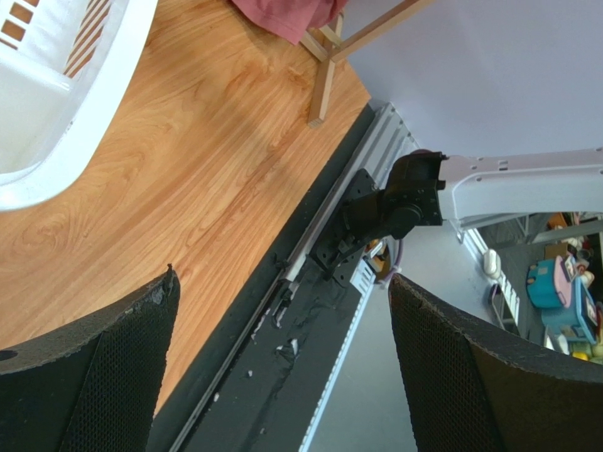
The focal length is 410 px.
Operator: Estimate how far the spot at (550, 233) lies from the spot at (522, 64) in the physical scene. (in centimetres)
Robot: roughly 279.7 centimetres
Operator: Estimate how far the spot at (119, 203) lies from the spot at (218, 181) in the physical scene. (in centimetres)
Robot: roughly 11.4 centimetres
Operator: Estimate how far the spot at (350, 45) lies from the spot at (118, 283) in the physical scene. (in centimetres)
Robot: roughly 47.5 centimetres
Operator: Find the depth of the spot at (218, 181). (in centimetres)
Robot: Its depth is about 44.1 centimetres.
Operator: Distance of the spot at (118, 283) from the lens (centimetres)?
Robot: It's 33.8 centimetres away.
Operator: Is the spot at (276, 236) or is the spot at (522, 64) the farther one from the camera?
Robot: The spot at (522, 64) is the more distant one.
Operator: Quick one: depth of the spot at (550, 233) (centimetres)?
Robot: Approximately 301.6 centimetres.
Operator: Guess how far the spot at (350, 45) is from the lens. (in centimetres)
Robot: That's 60.9 centimetres.
